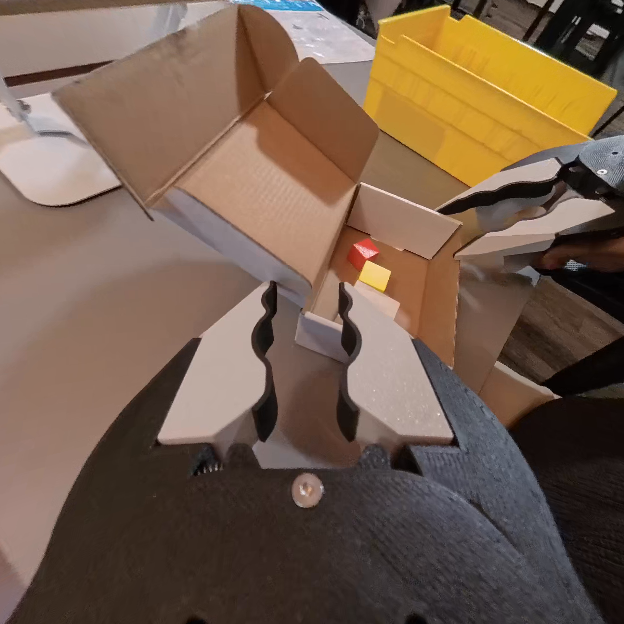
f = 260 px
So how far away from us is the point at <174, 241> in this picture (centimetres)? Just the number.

24.3

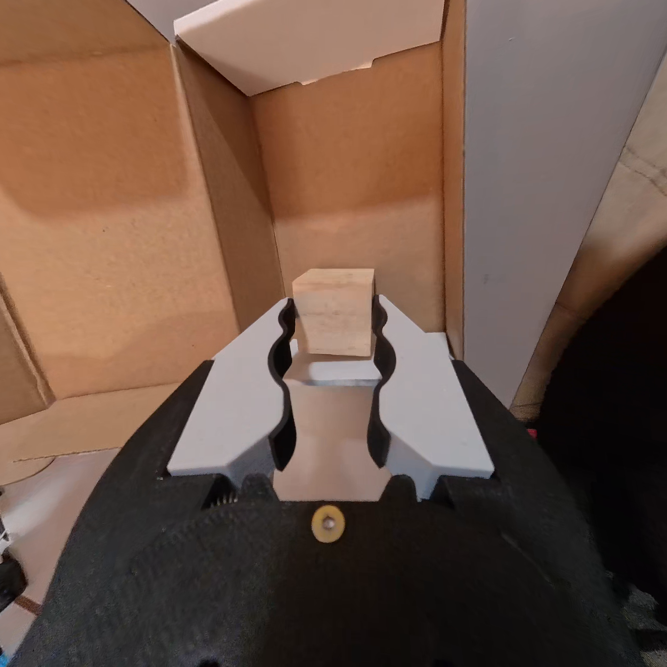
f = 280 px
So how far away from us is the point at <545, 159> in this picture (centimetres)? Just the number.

13.4

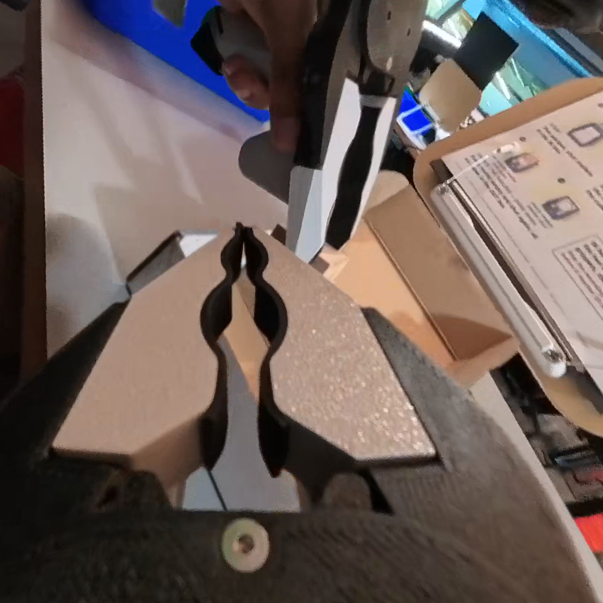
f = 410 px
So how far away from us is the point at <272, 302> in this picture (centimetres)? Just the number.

9.9

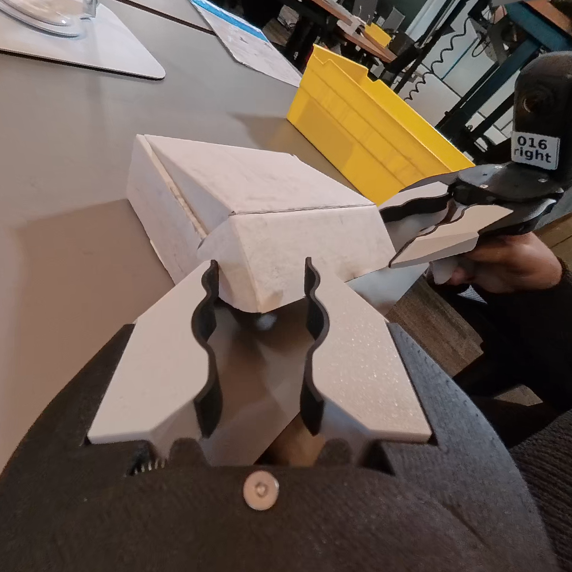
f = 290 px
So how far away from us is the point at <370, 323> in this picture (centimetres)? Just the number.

9.5

